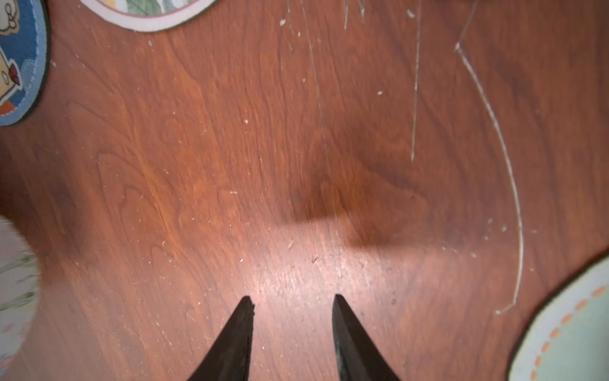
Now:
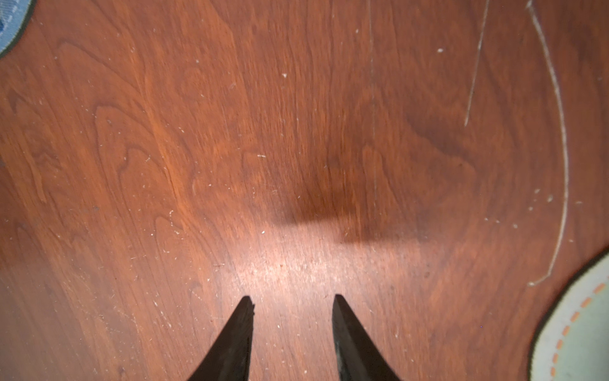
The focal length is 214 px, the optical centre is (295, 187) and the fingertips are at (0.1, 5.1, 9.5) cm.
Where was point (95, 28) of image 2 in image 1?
[93, 89]
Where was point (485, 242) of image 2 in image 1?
[446, 270]
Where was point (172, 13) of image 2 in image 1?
[151, 74]
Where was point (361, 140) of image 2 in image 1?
[318, 176]
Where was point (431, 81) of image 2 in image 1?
[375, 121]
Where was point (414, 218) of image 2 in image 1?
[375, 247]
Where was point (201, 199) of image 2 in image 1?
[187, 231]
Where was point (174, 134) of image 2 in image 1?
[161, 175]
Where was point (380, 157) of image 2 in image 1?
[337, 191]
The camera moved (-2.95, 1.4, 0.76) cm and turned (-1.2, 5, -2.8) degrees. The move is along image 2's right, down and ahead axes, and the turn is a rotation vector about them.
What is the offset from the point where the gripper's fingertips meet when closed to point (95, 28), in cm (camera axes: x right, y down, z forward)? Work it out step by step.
Same point in image 1: (93, 89)
Lens distortion: small
Corrected for the turn = (93, 89) rotated by (1.2, -5, 2.8) degrees = (58, 63)
Shift in x = 58 - 95 = -37 px
Pixels from centre = 58 - 295 = -237 px
Depth = (focal length * move right - pixels from centre * move ahead) / shift = (214 * (-2.95) - (-237) * 0.76) / (-37) = (-631.3 - (-180.12)) / (-37) = -451.18 / (-37) = 12.2 cm
Right of the camera ~ -11.4 cm
Down from the camera ~ -8.5 cm
From the fingertips = (right, down, depth) - fingertips = (-11.4, -8.5, 12.2) - (0.1, 5.1, 9.5) = (-11.5, -13.6, 2.7) cm
Is that point where the fingertips would close? no
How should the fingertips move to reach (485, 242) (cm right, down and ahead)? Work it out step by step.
Same point in image 1: (446, 270)
Lens distortion: small
Corrected for the turn = (446, 270) rotated by (1.2, -5, 2.8) degrees = (415, 267)
Shift in x = 415 - 485 = -70 px
Pixels from centre = 415 - 295 = 120 px
Depth = (focal length * move right - pixels from centre * move ahead) / shift = (214 * (-2.95) - 120 * 0.76) / (-70) = (-631.3 - 91.2) / (-70) = -722.5 / (-70) = 10.3 cm
Right of the camera ~ 9.2 cm
Down from the camera ~ 2.5 cm
From the fingertips = (right, down, depth) - fingertips = (9.2, 2.5, 10.3) - (0.1, 5.1, 9.5) = (9.1, -2.6, 0.8) cm
Is that point where the fingertips would close? no
